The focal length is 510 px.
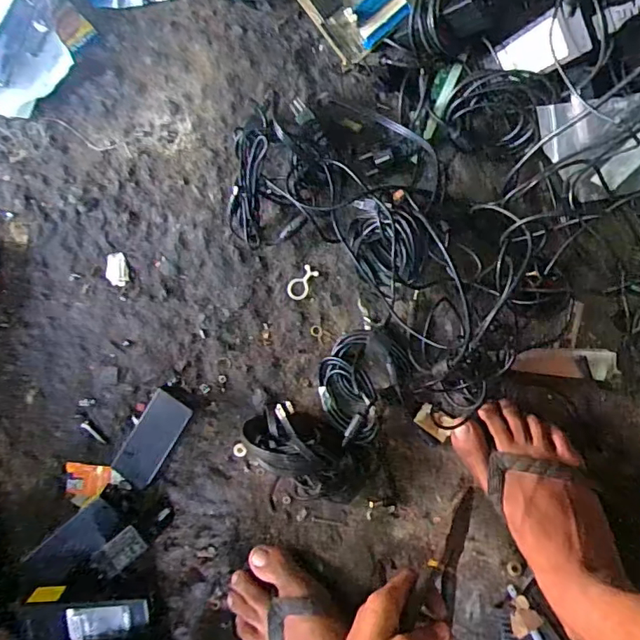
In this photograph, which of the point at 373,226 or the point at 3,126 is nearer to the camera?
the point at 373,226

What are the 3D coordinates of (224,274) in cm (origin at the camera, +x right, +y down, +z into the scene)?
(-10.4, -5.2, 57.6)

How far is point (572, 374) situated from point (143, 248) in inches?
18.96

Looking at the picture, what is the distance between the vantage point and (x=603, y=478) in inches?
19.77

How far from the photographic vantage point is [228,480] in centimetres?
58.5

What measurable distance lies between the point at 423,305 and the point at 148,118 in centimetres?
38.3

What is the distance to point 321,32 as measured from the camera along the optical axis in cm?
55.7

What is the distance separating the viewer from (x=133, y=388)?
1.945 ft

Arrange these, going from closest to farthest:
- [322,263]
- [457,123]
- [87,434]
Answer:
[457,123] → [322,263] → [87,434]

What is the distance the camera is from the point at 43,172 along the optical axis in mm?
614

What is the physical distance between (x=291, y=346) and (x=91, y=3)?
468 millimetres

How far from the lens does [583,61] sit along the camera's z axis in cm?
42.7

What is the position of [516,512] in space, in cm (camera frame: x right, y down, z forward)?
(18.1, 17.5, 46.9)

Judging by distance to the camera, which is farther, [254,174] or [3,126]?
[3,126]

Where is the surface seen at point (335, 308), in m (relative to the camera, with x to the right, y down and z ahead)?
(0.018, -0.014, 0.565)

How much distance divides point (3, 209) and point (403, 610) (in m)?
0.59

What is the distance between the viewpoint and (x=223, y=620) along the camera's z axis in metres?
0.57

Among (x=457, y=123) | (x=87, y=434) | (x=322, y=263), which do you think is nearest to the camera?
(x=457, y=123)

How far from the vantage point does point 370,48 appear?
55.2cm

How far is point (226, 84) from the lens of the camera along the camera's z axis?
1.913 ft

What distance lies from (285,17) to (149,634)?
0.69 meters

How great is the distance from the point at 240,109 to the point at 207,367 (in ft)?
0.97
